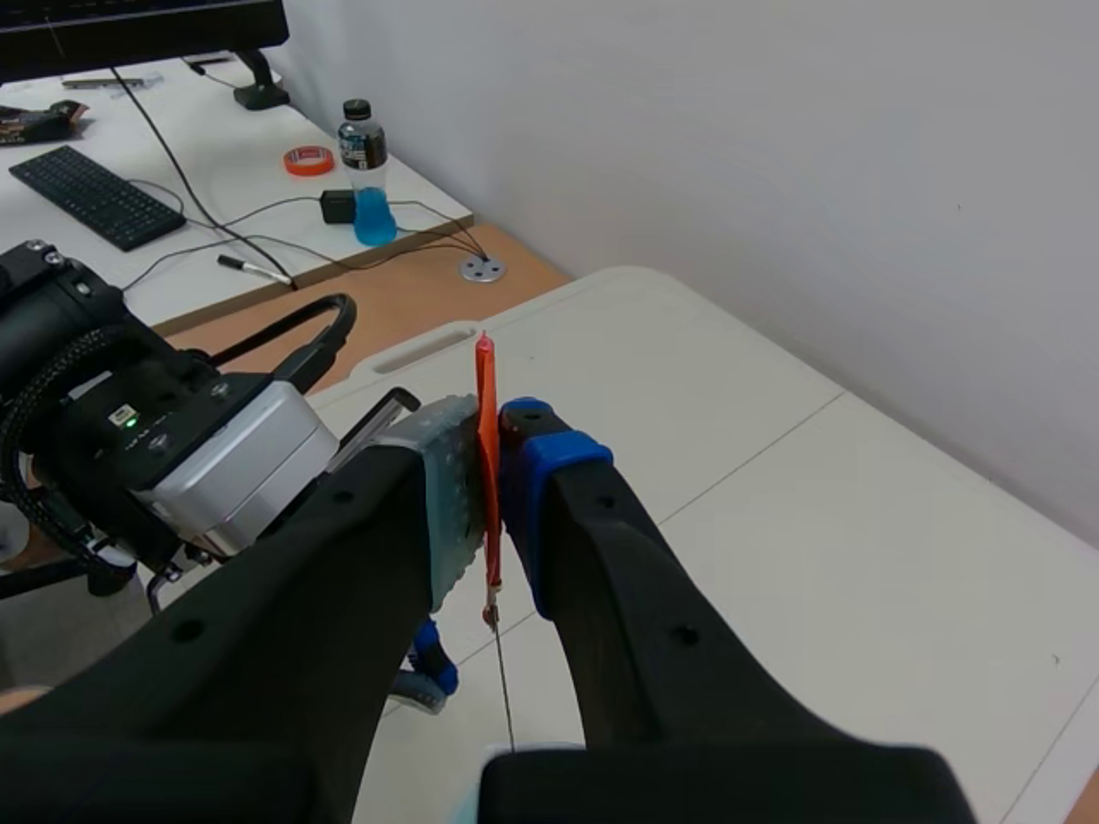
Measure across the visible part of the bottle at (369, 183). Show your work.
Real size ≈ 22.4 cm
Edges: (354, 101), (381, 244)
Size in pixels = √((381 - 354)² + (244 - 101)²) = 146 px
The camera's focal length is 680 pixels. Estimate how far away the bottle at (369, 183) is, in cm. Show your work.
Depth = focal length · real size / size in pixels = 680 · 22.4 / 146 = 104.3 cm
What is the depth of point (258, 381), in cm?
18.2
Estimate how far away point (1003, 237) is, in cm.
55.6
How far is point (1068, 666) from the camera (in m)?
0.430
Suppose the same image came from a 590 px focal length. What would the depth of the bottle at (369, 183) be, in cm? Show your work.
Depth = focal length · real size / size in pixels = 590 · 22.4 / 146 = 90.5 cm
